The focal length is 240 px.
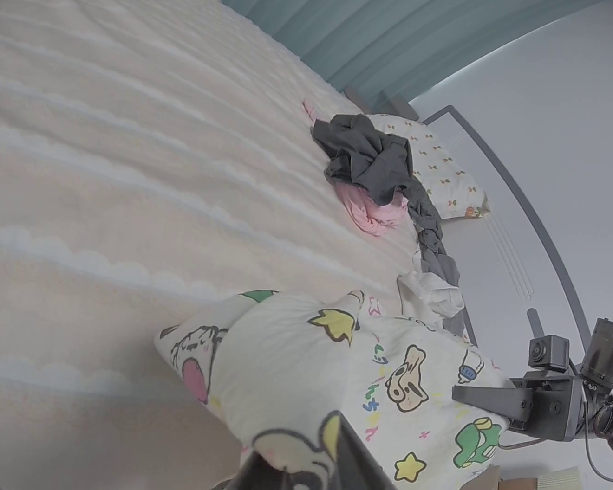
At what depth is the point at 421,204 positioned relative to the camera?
0.852m

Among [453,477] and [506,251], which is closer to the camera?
[453,477]

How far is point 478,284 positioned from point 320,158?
815 mm

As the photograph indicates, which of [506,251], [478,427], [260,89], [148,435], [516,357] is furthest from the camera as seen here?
[506,251]

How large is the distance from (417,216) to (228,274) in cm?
81.5

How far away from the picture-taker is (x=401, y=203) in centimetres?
50.1

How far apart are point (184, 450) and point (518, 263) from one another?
1116 millimetres

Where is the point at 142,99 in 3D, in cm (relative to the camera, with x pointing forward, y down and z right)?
(22.4, -17.1, -18.3)

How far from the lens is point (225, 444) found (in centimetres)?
12.5

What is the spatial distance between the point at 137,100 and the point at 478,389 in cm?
43.0

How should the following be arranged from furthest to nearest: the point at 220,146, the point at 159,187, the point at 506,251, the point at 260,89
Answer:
the point at 506,251 > the point at 260,89 > the point at 220,146 > the point at 159,187

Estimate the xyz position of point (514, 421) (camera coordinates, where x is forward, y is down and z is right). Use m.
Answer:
(0.122, 0.136, 0.172)

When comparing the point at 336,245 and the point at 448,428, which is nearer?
the point at 448,428

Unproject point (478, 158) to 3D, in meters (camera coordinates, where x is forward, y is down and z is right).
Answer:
(1.008, -0.451, 0.828)

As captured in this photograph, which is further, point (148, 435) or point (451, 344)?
point (451, 344)

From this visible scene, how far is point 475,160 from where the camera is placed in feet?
3.319

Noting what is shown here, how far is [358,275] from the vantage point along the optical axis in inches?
14.41

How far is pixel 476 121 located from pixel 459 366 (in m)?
1.445

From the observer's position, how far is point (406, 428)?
4.85 inches

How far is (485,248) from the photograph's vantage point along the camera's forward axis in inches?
33.89

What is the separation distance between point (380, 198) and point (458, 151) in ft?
3.326

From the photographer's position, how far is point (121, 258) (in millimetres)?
142

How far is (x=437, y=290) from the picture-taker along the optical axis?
1.380ft
